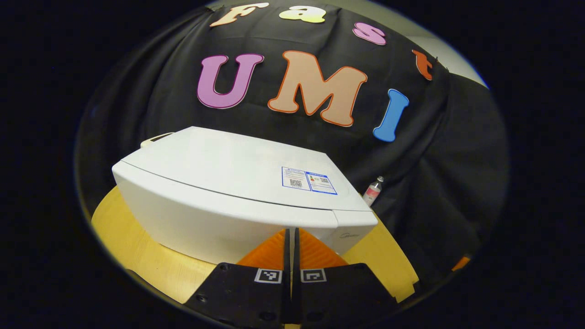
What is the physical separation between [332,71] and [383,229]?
79.5 centimetres

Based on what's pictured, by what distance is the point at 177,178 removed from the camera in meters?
0.135

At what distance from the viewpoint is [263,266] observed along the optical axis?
7.7 cm

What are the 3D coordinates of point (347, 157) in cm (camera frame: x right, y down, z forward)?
(26.4, -5.2, 66.8)

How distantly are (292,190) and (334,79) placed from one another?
0.570 m

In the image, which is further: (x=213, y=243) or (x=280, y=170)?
(x=280, y=170)

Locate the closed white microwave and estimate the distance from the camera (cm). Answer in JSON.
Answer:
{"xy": [228, 192], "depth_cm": 15.0}

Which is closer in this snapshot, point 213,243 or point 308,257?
point 308,257

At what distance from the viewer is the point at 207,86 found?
0.495m

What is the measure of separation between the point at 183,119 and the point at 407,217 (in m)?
1.563

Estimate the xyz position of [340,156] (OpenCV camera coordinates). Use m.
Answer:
(0.229, -0.056, 0.663)

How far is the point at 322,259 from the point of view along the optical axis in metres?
0.084

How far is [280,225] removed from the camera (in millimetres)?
139

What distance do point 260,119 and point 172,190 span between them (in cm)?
52.2

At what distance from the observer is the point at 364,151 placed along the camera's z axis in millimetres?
660

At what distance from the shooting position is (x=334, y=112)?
559 millimetres

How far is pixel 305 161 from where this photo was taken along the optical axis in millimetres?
307

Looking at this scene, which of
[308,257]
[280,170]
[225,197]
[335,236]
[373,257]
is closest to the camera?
[308,257]
